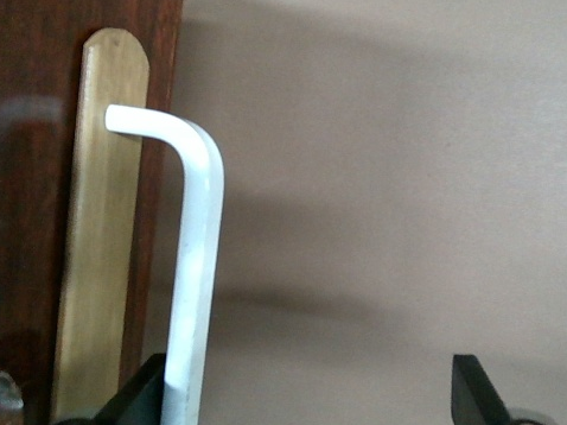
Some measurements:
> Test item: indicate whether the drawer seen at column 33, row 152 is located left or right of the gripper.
I'd say left.
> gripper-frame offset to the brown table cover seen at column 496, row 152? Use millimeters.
The fingertips need to go 94 millimetres right, 83 millimetres up and 100 millimetres forward.
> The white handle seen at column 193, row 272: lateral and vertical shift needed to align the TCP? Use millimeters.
Move 32 millimetres left and 46 millimetres up.
